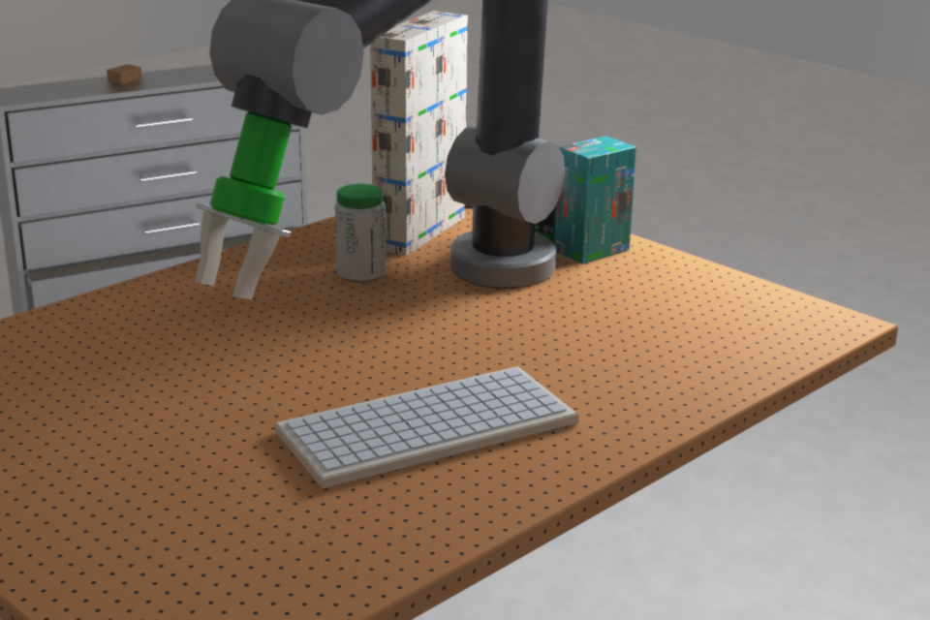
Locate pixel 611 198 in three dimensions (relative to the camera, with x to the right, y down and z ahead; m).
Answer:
(0.201, -0.153, 1.974)

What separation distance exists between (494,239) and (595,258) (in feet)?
0.552

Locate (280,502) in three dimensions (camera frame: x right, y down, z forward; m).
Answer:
(-0.181, 0.189, 1.415)

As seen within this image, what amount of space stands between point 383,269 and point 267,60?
20.26 inches

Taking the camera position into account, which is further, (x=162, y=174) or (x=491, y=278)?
(x=162, y=174)

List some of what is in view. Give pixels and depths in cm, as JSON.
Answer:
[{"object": "jar", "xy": [360, 232], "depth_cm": 188.1}]

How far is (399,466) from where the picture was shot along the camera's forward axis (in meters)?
1.472

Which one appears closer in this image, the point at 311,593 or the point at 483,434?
the point at 311,593

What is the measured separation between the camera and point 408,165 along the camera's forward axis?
6.413ft

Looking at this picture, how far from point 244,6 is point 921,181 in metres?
4.191

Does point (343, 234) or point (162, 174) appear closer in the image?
point (343, 234)

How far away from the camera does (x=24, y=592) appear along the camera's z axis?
50.15 inches

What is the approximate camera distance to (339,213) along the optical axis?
6.176 ft

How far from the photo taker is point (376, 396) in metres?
1.621

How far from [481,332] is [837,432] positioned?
6.448 ft

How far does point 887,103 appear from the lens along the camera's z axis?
6.168 meters

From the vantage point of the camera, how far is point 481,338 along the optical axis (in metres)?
1.763

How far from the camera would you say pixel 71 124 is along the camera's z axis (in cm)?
352.4
